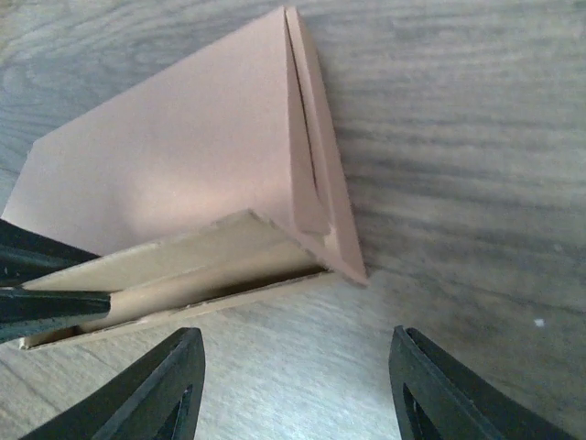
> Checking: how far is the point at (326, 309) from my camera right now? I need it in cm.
16.3 centimeters.
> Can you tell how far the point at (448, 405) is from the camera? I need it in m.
0.065 meters.
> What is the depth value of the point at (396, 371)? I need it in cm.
9.4 centimeters.
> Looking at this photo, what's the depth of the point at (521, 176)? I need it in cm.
14.0 centimeters.
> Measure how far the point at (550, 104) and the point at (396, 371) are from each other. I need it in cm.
12.5 centimeters.
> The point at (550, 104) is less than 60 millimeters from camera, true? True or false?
False.
